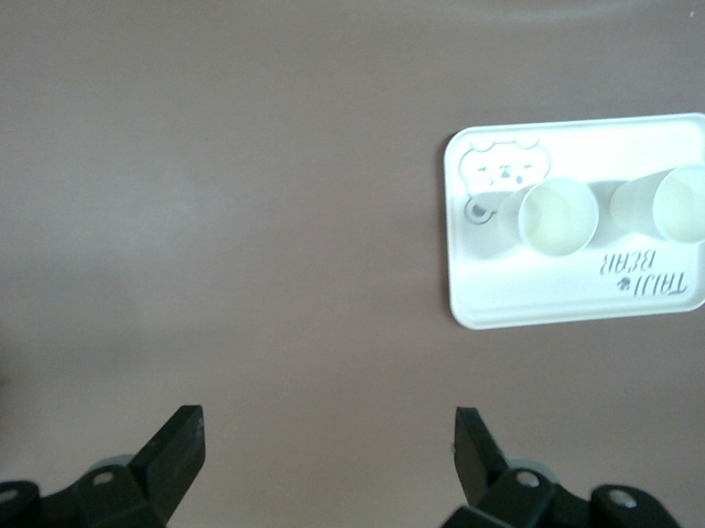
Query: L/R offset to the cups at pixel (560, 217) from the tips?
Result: right by 23.4 centimeters
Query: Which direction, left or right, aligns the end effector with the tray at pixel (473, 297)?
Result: right
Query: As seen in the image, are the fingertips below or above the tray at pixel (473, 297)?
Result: below
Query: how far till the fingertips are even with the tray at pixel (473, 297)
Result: approximately 32.1 centimeters
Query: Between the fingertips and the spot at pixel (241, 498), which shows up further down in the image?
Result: the spot at pixel (241, 498)
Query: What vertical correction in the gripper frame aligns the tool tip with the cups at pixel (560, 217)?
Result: up by 9.2 centimeters
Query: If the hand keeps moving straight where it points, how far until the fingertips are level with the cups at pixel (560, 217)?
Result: approximately 31.3 centimeters
